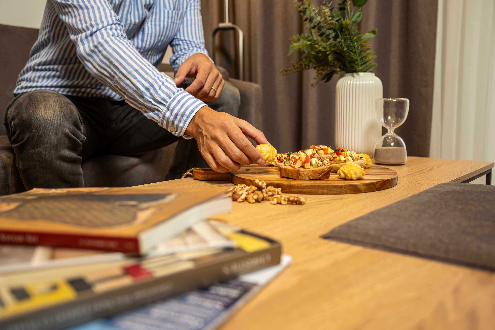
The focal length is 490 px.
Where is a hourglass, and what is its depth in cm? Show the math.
Position in the image: (391, 139)
Edge pixels: (389, 164), (392, 98)
Size in the image = √((392 − 389)² + (164 − 98)²) = 66 px
Physical size ≈ 17.4 cm
Distance = focal length × physical size ÷ size in the image = 490 × 17.4 ÷ 66 = 129.2 cm
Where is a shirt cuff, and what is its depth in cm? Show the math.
Position in the image: (180, 113)
Edge pixels: (171, 132), (190, 94)
Size in the image = √((190 − 171)² + (132 − 94)²) = 42 px
Physical size ≈ 8.8 cm
Distance = focal length × physical size ÷ size in the image = 490 × 8.8 ÷ 42 = 102.7 cm
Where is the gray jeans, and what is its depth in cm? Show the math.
Position in the image: (89, 134)
Edge pixels: (10, 138), (236, 115)
Size in the image = √((236 − 10)² + (138 − 115)²) = 227 px
Physical size ≈ 55.8 cm
Distance = focal length × physical size ÷ size in the image = 490 × 55.8 ÷ 227 = 120.4 cm
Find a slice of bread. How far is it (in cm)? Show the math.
Position in the image: (301, 172)
Edge pixels: (280, 171), (329, 166)
Size in the image = √((329 − 280)² + (171 − 166)²) = 49 px
Physical size ≈ 10.0 cm
Distance = focal length × physical size ÷ size in the image = 490 × 10.0 ÷ 49 = 100.0 cm
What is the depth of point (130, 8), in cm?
136.4
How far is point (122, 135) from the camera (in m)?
1.40
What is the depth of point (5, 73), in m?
1.65
